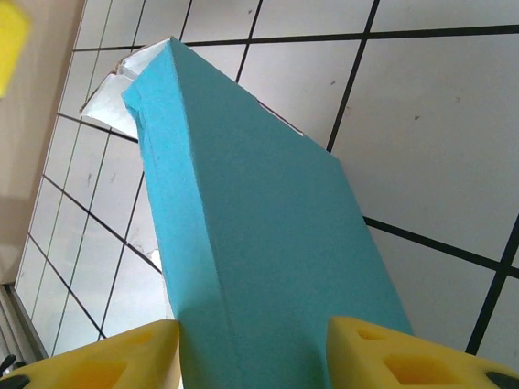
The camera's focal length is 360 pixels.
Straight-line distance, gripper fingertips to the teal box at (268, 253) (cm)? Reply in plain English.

The fingertips are 2.2 centimeters from the teal box.

